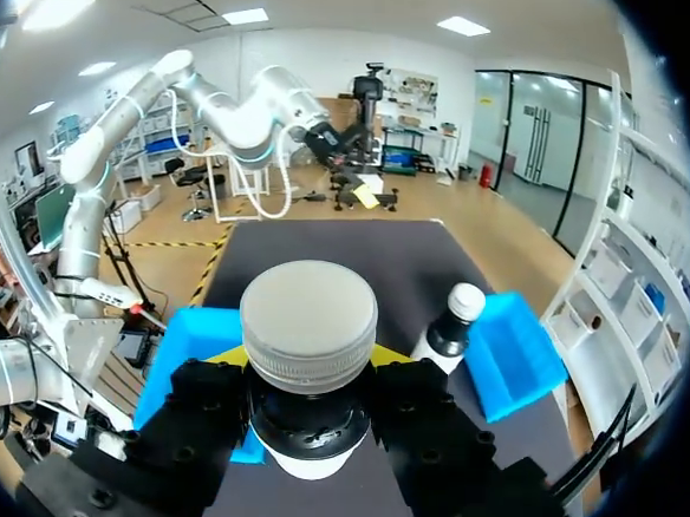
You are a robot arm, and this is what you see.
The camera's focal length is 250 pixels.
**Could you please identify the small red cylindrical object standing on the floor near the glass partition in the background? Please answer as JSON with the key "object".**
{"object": "fire extinguisher"}

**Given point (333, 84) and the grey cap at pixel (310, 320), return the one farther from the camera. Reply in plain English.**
Point (333, 84), by depth.

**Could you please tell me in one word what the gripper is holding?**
Bottle

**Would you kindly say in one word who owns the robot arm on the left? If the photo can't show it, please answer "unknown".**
Unknown

